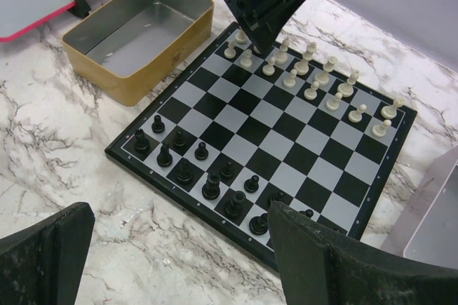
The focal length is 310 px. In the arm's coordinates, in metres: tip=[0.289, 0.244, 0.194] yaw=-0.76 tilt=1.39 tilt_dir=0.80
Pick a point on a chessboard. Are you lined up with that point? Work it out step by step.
Chessboard: pixel (240, 142)
Spot straight below the gripper: (176, 276)
Error right in the image ≈ 0.072 m
Error up in the image ≈ 0.147 m
Image right, in the arm's axes = (cos(yaw), sin(yaw)) = (cos(-0.76), sin(-0.76)) = (0.725, -0.689)
Image up, in the arm's axes = (-sin(yaw), cos(yaw)) = (0.689, 0.725)
Move = error right × image right + error up × image up = 0.072 × (0.725, -0.689) + 0.147 × (0.689, 0.725) = (0.153, 0.057) m
Target = tip + move = (0.289, 0.244) + (0.153, 0.057) = (0.442, 0.301) m
Distance to move = √(0.153² + 0.057²) = 0.163 m
Lined up (within 0.02 m)? 0.163 ≥ 0.02, so no
